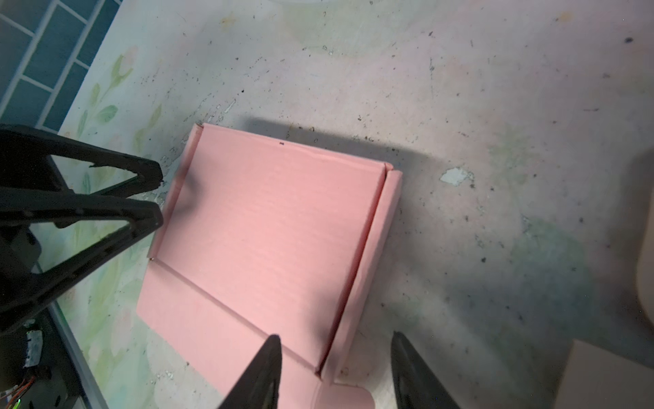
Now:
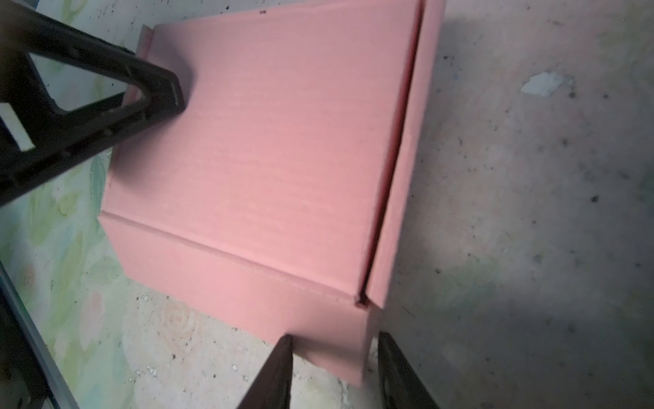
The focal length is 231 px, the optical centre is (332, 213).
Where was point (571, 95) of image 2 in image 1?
[471, 186]
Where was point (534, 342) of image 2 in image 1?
[443, 359]
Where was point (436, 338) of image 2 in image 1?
[379, 354]
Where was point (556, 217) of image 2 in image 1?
[459, 270]
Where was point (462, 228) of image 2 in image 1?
[399, 274]
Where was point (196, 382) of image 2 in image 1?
[204, 385]
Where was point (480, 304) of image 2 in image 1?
[409, 331]
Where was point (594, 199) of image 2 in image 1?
[483, 260]
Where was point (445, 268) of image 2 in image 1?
[387, 303]
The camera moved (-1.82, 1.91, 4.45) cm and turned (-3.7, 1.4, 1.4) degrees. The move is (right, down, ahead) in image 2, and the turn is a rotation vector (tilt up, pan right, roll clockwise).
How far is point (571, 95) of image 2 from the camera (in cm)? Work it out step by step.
Match in image 1: (471, 186)
Lens distortion: small
Corrected for the turn = (471, 186) rotated by (3.7, -1.4, -1.4) degrees = (464, 168)
Parallax in x = 464 - 571 = -107 px
Pixels from centre = 464 - 332 = 132 px
Depth = (focal length * move right - pixels from centre * move ahead) / parallax = (231 * (-1.82) - 132 * 4.45) / (-107) = (-420.42 - 587.4) / (-107) = -1007.82 / (-107) = 9.4 cm
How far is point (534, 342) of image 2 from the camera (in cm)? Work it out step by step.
Match in image 1: (443, 359)
Lens distortion: small, but non-square pixels can throw off triangulation
Estimated depth: about 8.8 cm
